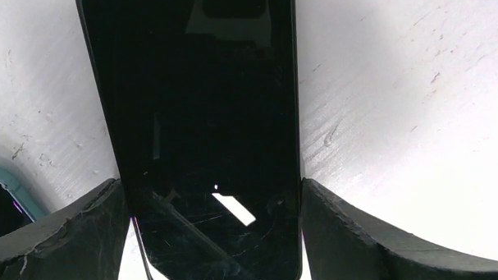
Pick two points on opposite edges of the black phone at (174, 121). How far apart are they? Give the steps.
Physical span ≈ 7.4 cm
Edge pixels: (107, 126), (298, 113)
Span in pixels = sqrt((298 - 107)^2 + (126 - 113)^2) = 191 px
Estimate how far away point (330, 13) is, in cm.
12.9
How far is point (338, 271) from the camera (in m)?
0.101
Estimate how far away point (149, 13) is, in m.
0.122
